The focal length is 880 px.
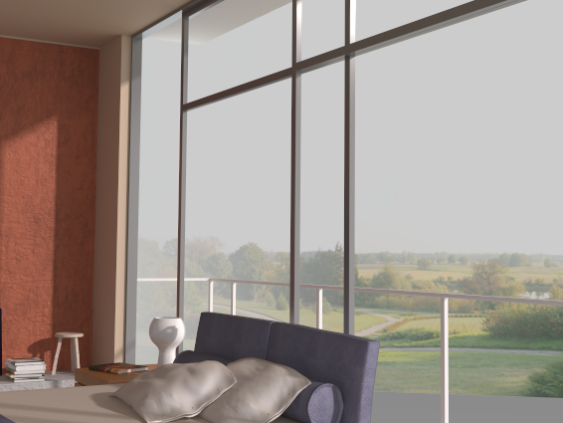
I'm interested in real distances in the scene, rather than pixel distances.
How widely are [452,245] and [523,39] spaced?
5.84 meters

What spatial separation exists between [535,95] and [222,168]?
28.6 ft

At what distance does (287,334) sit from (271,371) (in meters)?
0.39

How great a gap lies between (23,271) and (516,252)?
17851mm

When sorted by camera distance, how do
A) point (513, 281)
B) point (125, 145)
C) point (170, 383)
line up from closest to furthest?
point (170, 383)
point (125, 145)
point (513, 281)

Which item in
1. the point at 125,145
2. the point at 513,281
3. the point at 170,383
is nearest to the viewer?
the point at 170,383

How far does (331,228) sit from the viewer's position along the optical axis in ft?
79.1

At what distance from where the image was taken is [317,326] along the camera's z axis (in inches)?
248

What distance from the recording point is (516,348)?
23202 millimetres

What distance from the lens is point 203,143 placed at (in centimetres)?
2481

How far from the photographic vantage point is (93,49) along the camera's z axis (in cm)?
795

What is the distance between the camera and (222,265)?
967 inches

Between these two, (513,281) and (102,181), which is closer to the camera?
(102,181)

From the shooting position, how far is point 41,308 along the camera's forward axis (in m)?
7.64

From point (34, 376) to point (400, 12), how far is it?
19.1m

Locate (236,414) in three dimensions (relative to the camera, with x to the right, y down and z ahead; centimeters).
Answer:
(-19, 86, 378)

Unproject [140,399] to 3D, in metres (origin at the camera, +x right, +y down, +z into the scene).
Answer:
(-0.64, 0.86, 4.05)

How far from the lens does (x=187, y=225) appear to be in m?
24.8

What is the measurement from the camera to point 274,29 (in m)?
24.6

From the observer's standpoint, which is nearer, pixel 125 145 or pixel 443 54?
pixel 125 145

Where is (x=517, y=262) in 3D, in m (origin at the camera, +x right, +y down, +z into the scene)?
(6.21, 1.33, 23.29)

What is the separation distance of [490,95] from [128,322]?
59.3 ft
